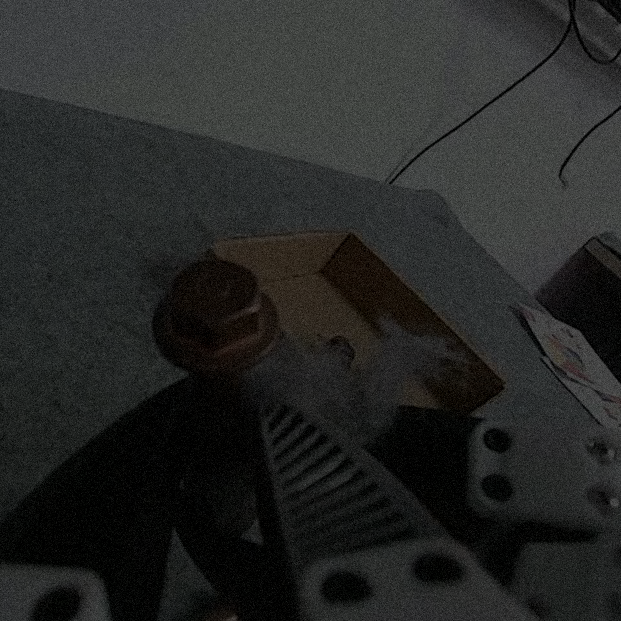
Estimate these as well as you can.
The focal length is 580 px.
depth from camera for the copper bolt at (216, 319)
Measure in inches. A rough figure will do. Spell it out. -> four inches
